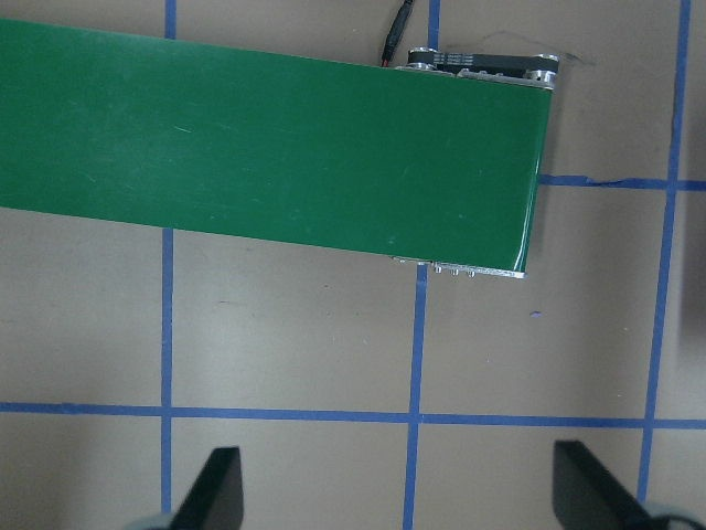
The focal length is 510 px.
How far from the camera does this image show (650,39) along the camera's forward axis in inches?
18.95

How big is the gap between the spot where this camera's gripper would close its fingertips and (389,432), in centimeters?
36.8

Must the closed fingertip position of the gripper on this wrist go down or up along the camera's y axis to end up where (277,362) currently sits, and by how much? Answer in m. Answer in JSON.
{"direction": "down", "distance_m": 0.039}

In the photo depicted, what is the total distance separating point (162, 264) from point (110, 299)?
0.061m

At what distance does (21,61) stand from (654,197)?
57.3cm

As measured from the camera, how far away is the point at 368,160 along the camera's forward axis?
0.416 m

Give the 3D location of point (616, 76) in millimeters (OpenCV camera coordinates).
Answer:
(244, -176, 484)

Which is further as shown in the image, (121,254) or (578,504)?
(121,254)

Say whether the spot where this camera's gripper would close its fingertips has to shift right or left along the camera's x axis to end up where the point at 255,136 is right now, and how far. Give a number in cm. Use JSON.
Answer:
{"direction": "left", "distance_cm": 9.5}

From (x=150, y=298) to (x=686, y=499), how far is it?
1.908 ft

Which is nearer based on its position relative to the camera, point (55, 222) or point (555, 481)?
point (555, 481)

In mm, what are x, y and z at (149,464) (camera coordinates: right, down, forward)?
(-210, 202, 507)

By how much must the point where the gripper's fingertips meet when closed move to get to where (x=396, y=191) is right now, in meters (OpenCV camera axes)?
(0.019, -0.117, 0.259)

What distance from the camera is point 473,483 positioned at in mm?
517

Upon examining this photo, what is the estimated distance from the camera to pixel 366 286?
1.625 feet

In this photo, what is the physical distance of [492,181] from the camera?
42.0 centimetres

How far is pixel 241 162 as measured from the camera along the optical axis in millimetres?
413

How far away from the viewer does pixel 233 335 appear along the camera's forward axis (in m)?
0.497

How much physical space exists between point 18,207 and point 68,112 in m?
0.087

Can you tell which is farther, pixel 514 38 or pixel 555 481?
pixel 514 38

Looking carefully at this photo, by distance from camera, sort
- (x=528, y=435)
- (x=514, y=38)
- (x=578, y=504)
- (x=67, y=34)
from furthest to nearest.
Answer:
1. (x=528, y=435)
2. (x=514, y=38)
3. (x=67, y=34)
4. (x=578, y=504)

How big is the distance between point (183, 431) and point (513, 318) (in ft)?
1.130

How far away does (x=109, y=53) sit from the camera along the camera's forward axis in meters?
0.405

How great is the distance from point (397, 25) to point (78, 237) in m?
0.359

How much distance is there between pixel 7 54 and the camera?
0.403 metres

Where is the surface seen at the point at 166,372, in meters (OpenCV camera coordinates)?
(-0.189, 0.109, 0.498)

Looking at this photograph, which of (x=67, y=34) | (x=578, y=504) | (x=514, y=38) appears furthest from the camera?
(x=514, y=38)
